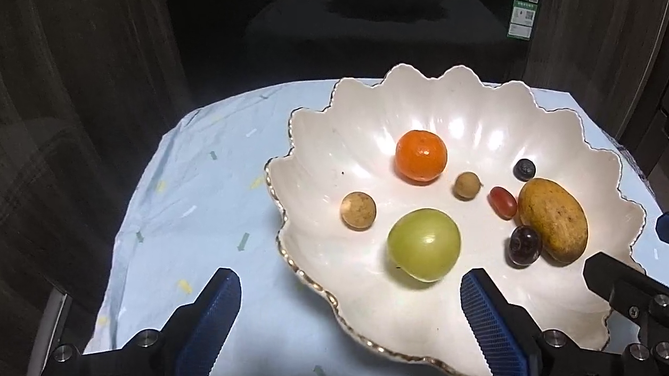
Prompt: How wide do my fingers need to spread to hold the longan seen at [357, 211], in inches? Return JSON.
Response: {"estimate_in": 1.1}

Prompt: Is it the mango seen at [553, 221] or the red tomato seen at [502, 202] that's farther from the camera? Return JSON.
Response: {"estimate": "red tomato"}

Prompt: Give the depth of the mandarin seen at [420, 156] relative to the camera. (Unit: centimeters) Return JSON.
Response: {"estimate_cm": 26.1}

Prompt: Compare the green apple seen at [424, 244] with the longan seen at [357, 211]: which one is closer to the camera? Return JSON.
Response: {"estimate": "green apple"}

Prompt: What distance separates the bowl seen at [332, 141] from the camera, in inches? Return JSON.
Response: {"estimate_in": 10.6}

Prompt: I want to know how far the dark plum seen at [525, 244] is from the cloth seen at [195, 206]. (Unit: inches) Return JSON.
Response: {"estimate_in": 10.5}

